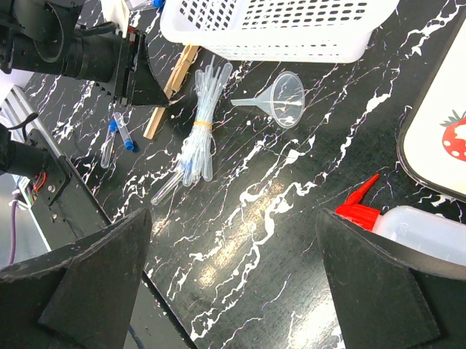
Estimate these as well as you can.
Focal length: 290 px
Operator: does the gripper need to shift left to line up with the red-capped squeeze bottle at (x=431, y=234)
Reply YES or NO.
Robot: NO.
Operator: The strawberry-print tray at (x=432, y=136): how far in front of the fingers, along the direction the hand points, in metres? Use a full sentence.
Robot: Only counting the approach direction, the strawberry-print tray at (x=432, y=136) is forward of the fingertip plane by 0.128 m.
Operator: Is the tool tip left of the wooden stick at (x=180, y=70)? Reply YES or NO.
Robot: NO.
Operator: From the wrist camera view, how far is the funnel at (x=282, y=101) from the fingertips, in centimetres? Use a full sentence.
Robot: The straight-line distance between the gripper tips and the funnel at (x=282, y=101) is 23.1 cm.
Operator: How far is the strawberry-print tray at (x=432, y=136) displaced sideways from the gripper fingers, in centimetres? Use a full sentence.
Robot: To be in line with the strawberry-print tray at (x=432, y=136), the fingertips should slide 19.6 cm to the right.
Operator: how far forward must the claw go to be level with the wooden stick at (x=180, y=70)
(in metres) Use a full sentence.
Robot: The approach depth from the fingertips to the wooden stick at (x=180, y=70) is about 0.336 m.
